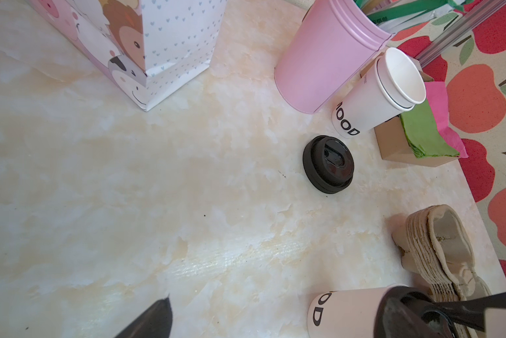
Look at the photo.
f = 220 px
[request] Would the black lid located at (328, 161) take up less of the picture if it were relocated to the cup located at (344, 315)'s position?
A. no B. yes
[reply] A
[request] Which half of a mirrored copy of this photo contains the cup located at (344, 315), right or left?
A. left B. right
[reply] A
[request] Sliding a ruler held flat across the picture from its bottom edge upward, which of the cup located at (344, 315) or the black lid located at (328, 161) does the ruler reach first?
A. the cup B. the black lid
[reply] A
